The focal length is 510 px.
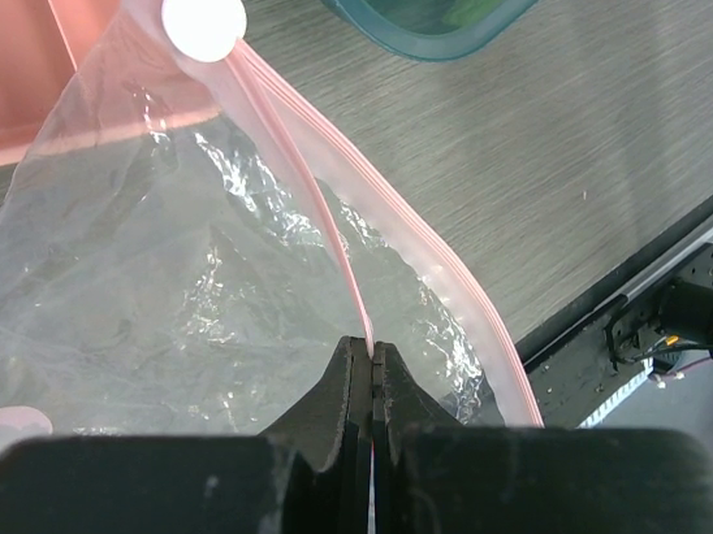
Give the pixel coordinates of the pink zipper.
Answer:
(413, 239)

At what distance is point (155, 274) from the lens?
0.971 ft

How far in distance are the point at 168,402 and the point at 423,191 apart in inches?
8.85

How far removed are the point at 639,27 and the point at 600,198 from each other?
0.155m

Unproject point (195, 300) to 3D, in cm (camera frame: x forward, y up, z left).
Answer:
(30.8, -2.0, 9.5)

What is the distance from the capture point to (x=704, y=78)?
20.51 inches

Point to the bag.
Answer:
[159, 270]

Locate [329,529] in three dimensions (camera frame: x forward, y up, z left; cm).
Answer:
(5.5, -2.9, 0.3)

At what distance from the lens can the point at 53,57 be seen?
0.257 metres

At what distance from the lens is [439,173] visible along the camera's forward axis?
38.3cm

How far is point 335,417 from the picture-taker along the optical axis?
0.290 feet

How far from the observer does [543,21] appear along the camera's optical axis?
1.313ft

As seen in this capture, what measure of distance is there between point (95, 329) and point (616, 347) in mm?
491

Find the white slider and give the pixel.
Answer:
[206,18]

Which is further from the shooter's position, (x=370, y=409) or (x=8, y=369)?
(x=8, y=369)

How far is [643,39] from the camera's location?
46.1 centimetres

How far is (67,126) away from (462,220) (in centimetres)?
27.0

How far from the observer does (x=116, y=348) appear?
0.975 ft

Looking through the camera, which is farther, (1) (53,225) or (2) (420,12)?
(2) (420,12)

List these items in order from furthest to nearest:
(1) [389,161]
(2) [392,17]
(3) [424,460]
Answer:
(1) [389,161]
(2) [392,17]
(3) [424,460]
